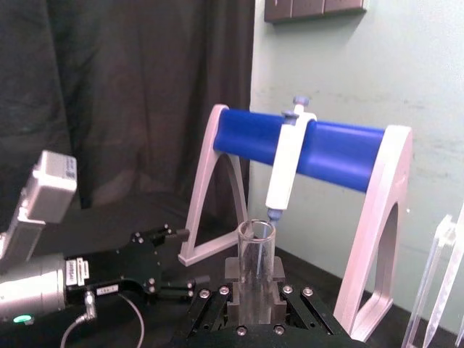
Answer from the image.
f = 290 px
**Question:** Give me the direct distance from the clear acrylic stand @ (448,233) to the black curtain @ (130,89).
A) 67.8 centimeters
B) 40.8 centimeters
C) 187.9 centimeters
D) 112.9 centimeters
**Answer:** A

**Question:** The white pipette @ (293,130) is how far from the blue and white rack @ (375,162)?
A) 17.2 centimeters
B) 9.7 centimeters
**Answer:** B

